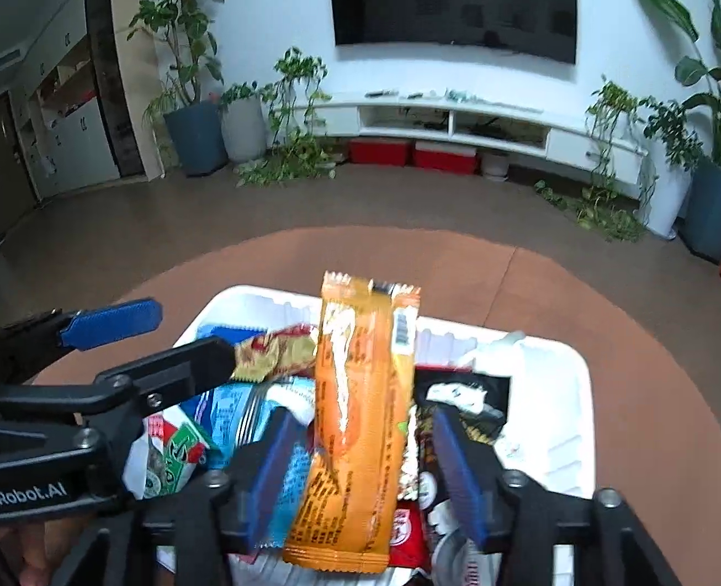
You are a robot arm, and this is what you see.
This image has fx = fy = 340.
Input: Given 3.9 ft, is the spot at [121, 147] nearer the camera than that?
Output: No.
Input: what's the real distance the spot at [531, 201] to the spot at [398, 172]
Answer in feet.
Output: 2.6 ft.
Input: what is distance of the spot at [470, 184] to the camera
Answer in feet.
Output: 5.7 ft.
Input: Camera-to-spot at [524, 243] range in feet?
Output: 4.2 ft.
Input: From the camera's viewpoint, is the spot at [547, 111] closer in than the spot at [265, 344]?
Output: No.
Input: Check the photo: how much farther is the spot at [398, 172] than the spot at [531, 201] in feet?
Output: 1.1 ft.
